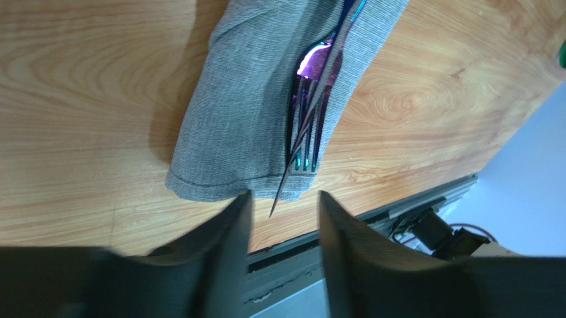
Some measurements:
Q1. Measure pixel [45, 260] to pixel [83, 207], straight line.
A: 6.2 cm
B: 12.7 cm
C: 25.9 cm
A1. B

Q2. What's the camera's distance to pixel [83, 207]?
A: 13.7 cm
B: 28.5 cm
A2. A

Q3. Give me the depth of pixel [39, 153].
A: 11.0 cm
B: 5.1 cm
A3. A

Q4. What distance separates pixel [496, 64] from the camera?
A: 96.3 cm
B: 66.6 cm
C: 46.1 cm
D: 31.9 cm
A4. D

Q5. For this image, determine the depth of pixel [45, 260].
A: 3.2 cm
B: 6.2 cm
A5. A

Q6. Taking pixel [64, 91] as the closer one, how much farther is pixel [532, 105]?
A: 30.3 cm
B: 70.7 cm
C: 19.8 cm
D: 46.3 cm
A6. D

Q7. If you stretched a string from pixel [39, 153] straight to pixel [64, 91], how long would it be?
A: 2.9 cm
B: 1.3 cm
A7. A

